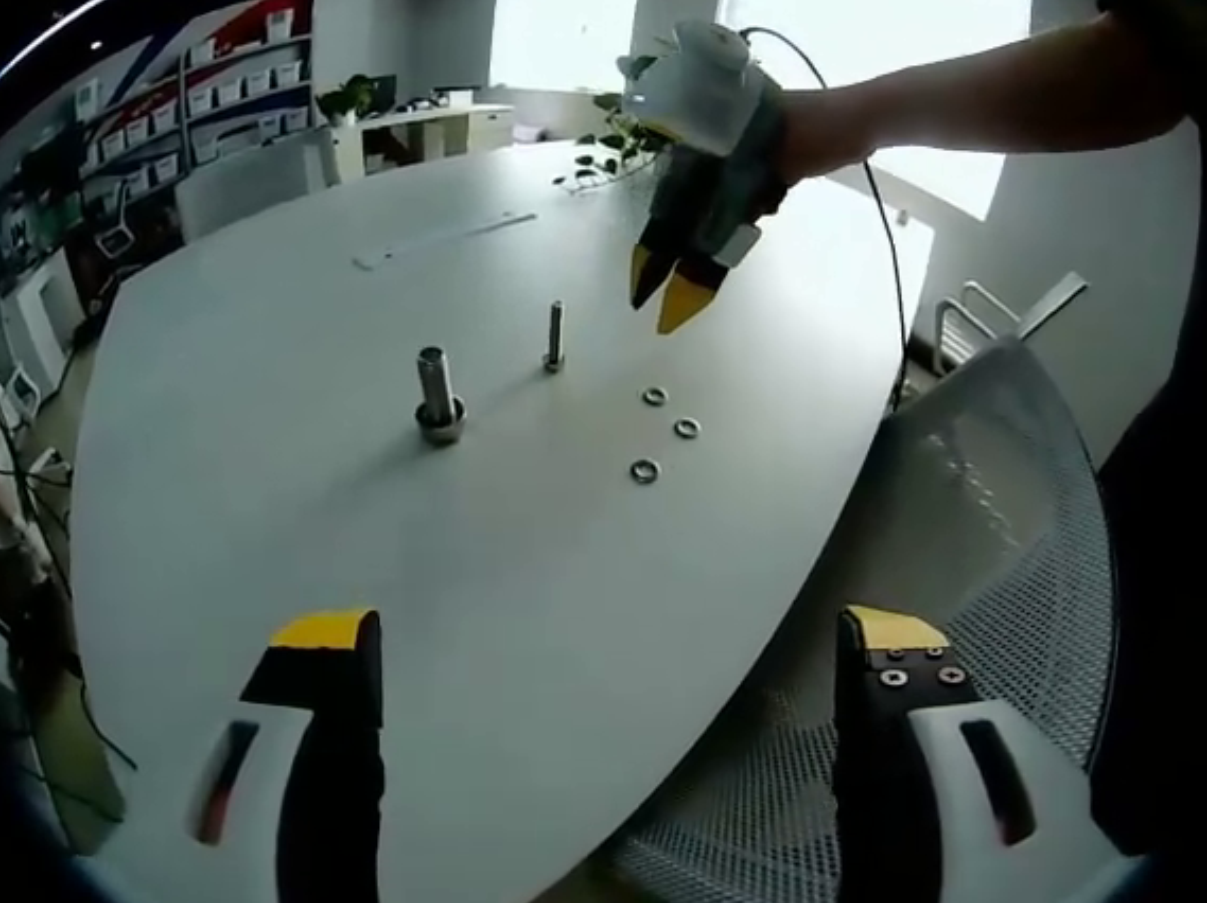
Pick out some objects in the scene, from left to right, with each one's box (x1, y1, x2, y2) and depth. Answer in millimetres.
- green potted plant: [316, 74, 375, 127]; 2358 mm
- white desk: [333, 104, 513, 182]; 3026 mm

